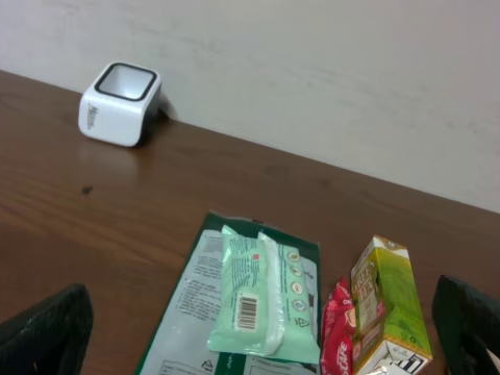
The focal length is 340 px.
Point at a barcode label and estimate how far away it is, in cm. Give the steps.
Position in the image: (246, 305)
Endpoints: (245, 331), (247, 294)
Size in pixels = √((247 - 245)² + (331 - 294)²) = 37 px
True size ≈ 2.8 cm
Depth = focal length × true size / size in pixels = 340 × 2.8 / 37 = 25.7 cm
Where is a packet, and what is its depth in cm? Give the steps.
Position in the image: (339, 322)
Endpoints: (322, 325), (354, 326)
Size in pixels = √((354 - 322)² + (326 - 325)²) = 32 px
True size ≈ 2.9 cm
Depth = focal length × true size / size in pixels = 340 × 2.9 / 32 = 30.8 cm
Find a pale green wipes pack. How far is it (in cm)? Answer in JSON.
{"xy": [265, 318], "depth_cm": 25.9}
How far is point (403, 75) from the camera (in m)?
0.539
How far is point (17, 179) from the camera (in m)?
0.371
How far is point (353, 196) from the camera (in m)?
0.544
